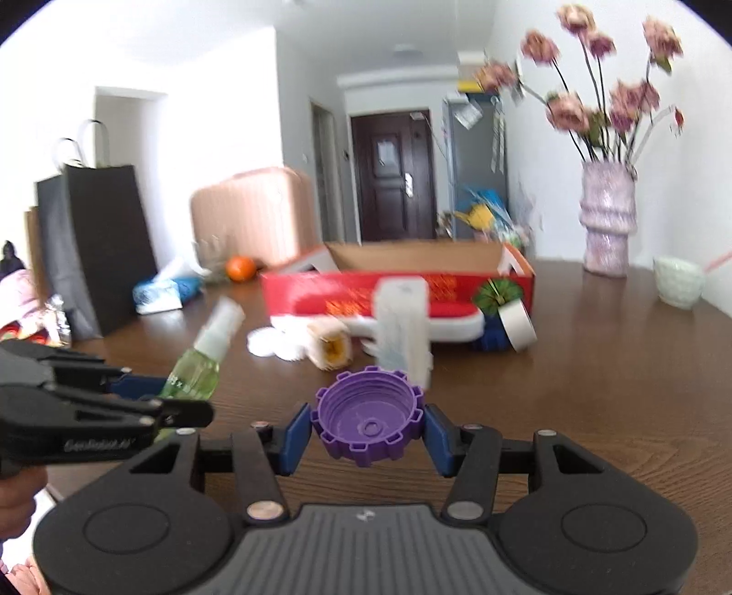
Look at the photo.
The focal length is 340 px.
Wider than 1 in? I mean the purple toothed cap. Write 1 for yes and 0 for no.
1
Please give distance of the tape roll at pixel column 514, row 316 from the flower vase at pixel column 608, row 184. In inches, please.
18 in.
Out of the tape roll at pixel column 514, row 316 and the purple toothed cap, which one is the farther away?
The tape roll.
